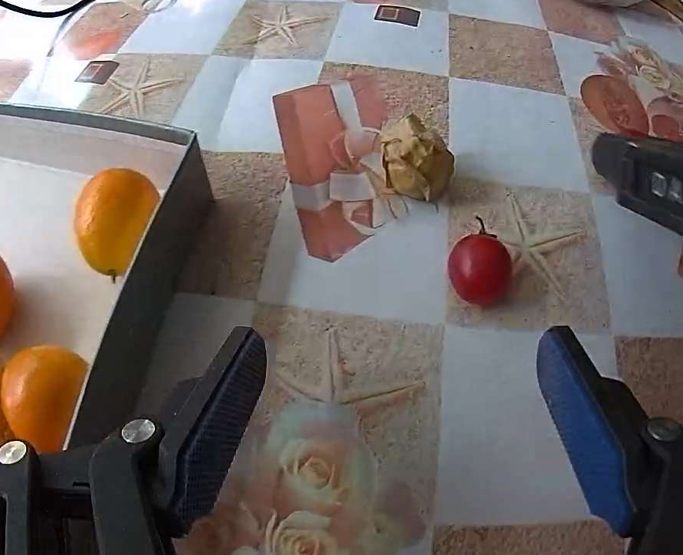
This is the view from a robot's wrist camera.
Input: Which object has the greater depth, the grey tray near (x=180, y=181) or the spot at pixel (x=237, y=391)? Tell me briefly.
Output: The grey tray near (x=180, y=181) is more distant.
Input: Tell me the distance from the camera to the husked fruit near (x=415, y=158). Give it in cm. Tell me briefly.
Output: Somewhere near 16.5 centimetres.
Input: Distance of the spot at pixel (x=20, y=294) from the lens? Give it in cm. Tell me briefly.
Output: Around 16.2 centimetres.
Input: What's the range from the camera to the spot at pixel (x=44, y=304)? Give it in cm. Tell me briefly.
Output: I'd say 16.0 centimetres.
